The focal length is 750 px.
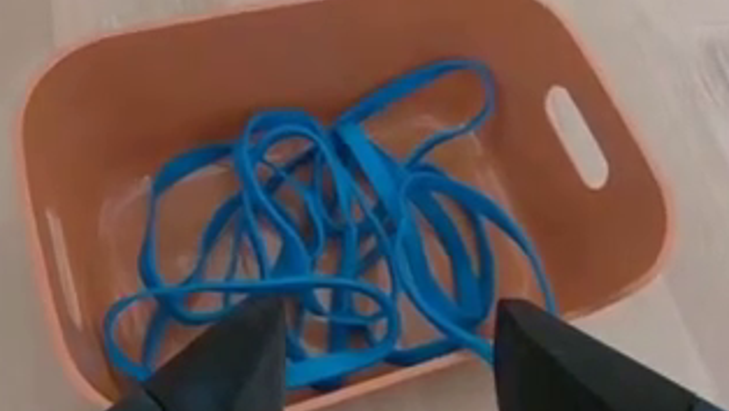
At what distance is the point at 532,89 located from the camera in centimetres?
23.3

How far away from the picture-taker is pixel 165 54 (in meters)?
0.20

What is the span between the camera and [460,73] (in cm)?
24.4

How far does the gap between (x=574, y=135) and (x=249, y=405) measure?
0.23 m

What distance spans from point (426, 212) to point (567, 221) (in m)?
0.04

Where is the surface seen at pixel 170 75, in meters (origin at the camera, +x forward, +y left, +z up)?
(0.206, 0.054, 0.036)

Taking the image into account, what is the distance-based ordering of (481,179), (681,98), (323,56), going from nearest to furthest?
1. (323,56)
2. (481,179)
3. (681,98)

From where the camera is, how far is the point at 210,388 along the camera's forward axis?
0.07 meters

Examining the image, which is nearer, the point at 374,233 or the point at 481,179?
the point at 374,233

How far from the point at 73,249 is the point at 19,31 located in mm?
98

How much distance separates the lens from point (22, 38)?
9.91 inches

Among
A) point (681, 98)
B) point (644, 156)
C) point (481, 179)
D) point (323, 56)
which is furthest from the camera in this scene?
point (681, 98)

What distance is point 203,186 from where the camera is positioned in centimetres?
23.4

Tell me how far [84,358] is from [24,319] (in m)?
0.06

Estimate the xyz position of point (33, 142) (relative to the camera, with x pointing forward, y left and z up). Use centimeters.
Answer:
(17.5, 7.9, 1.5)

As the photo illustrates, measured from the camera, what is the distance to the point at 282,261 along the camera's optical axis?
22.0 centimetres

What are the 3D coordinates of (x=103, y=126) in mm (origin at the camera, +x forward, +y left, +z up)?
(205, 72, 22)

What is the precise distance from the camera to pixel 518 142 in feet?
0.80

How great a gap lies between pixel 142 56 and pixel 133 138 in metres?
0.03

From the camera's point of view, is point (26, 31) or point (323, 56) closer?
point (323, 56)

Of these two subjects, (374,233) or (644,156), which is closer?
(644,156)

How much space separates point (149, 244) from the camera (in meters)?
0.22

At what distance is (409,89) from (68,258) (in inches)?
4.63
